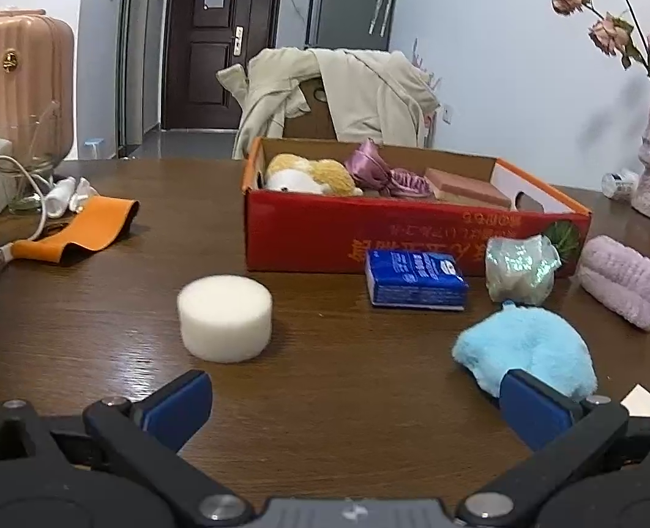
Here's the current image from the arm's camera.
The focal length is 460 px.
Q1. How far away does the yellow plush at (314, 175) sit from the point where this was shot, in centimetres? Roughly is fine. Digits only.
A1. 49

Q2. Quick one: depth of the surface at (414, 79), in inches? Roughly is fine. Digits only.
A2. 46

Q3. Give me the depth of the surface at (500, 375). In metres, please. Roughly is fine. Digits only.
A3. 0.24

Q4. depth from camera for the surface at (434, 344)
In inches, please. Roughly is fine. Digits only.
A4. 12

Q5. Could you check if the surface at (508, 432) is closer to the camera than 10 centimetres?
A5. No.

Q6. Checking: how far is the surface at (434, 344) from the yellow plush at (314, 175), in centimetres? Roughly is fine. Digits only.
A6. 26

